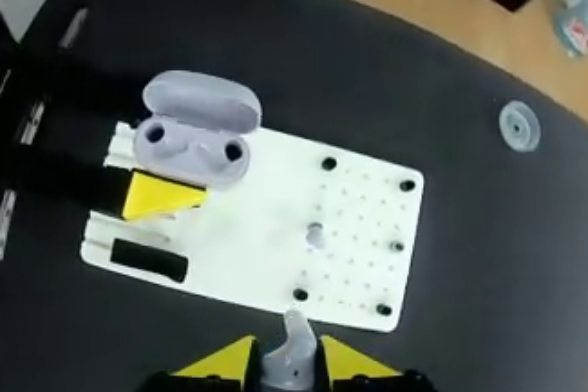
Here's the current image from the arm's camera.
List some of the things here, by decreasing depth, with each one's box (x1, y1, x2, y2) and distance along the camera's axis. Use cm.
gray tape roll: [499, 101, 541, 154]; 41.0 cm
white perforated board: [80, 128, 423, 332]; 34.3 cm

